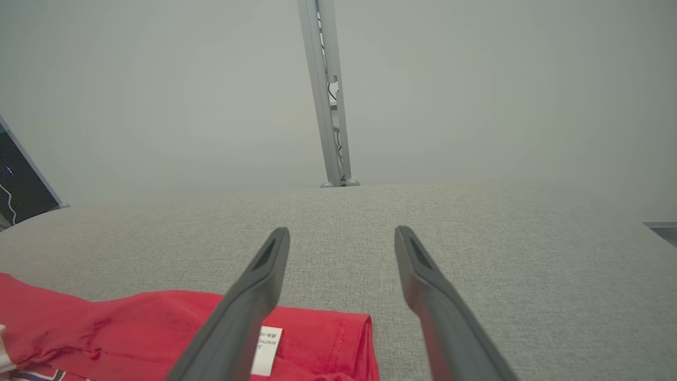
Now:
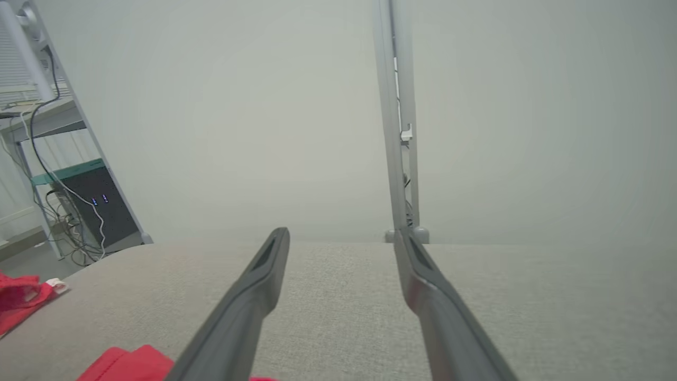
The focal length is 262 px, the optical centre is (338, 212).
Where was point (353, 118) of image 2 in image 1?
[280, 69]
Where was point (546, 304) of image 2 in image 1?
[427, 215]
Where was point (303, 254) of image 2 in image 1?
[230, 199]
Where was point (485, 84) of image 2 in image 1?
[402, 37]
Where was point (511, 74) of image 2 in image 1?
[423, 28]
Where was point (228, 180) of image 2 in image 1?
[152, 138]
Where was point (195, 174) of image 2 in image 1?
[113, 133]
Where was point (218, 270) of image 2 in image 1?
[142, 219]
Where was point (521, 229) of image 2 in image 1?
[436, 175]
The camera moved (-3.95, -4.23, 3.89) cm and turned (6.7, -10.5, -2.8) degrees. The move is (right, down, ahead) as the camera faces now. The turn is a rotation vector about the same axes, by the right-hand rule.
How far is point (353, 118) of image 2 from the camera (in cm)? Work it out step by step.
Same point in image 1: (280, 69)
Lens distortion: small
Without the rotation = (280, 69) rotated by (-6.7, 10.5, 2.8) degrees = (336, 108)
Shift in x = 336 - 353 = -17 px
Pixels from centre = 336 - 338 = -2 px
Depth = (focal length * move right - pixels from centre * move ahead) / shift = (262 * (-3.95) - (-2) * 3.89) / (-17) = (-1034.9 - (-7.78)) / (-17) = -1027.12 / (-17) = 60.4 cm
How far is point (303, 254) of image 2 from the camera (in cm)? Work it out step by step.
Same point in image 1: (230, 199)
Lens distortion: small
Without the rotation = (230, 199) rotated by (-6.7, 10.5, 2.8) degrees = (283, 226)
Shift in y = 226 - 254 = -28 px
Pixels from centre = 226 - 212 = 14 px
Depth = (focal length * move down - pixels from centre * move ahead) / shift = (262 * (-4.23) - 14 * 3.89) / (-28) = (-1108.26 - 54.46) / (-28) = -1162.72 / (-28) = 41.5 cm
